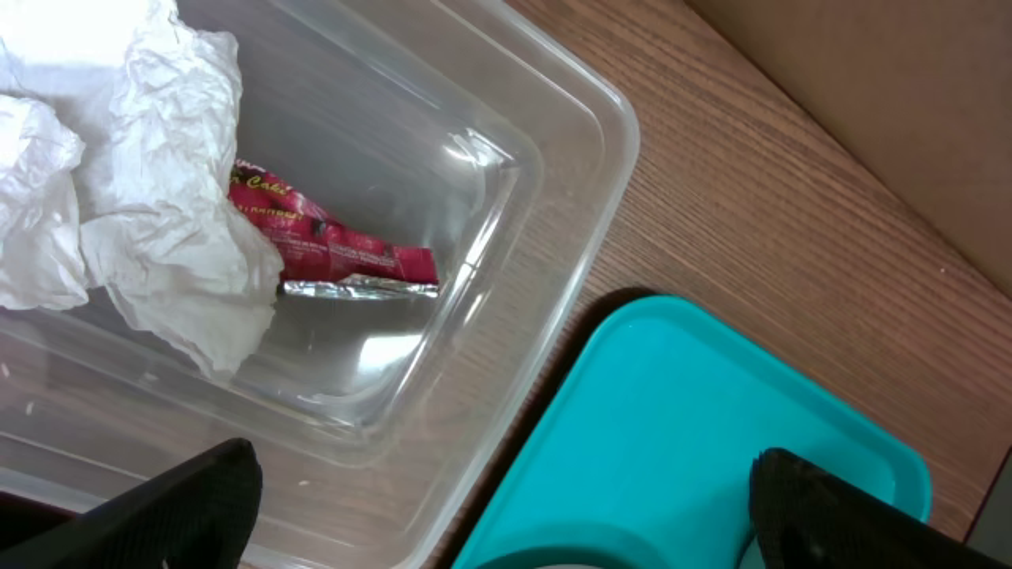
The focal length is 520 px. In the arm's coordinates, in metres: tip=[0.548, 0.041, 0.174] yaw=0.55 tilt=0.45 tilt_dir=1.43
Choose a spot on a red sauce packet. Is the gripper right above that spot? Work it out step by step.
Red sauce packet: pixel (342, 266)
Going straight down, the gripper lands at: (405, 314)
Offset right in the image ≈ -0.030 m
Offset up in the image ≈ 0.028 m
Image right, in the arm's axes = (cos(yaw), sin(yaw)) = (cos(0.55), sin(0.55)) = (0.853, 0.523)
Image up, in the arm's axes = (-sin(yaw), cos(yaw)) = (-0.523, 0.853)
Move = offset right × image right + offset up × image up = -0.030 × (0.853, 0.523) + 0.028 × (-0.523, 0.853) = (-0.040, 0.008) m
Goal = tip + move = (0.548, 0.041) + (-0.040, 0.008) = (0.508, 0.049) m
Distance to move = √((-0.040)² + 0.008²) = 0.041 m
Lined up (within 0.02 m)? 0.041 ≥ 0.02, so no
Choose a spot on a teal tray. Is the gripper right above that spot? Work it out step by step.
Teal tray: pixel (620, 497)
Going straight down, the gripper lands at: (405, 314)
Offset right in the image ≈ 0.125 m
Offset up in the image ≈ -0.117 m
Image right, in the arm's axes = (cos(yaw), sin(yaw)) = (cos(0.55), sin(0.55)) = (0.853, 0.523)
Image up, in the arm's axes = (-sin(yaw), cos(yaw)) = (-0.523, 0.853)
Move = offset right × image right + offset up × image up = 0.125 × (0.853, 0.523) + (-0.117) × (-0.523, 0.853) = (0.168, -0.034) m
Goal = tip + move = (0.548, 0.041) + (0.168, -0.034) = (0.716, 0.007) m
Distance to move = √(0.168² + (-0.034)²) = 0.171 m
Lined up (within 0.02 m)? 0.171 ≥ 0.02, so no
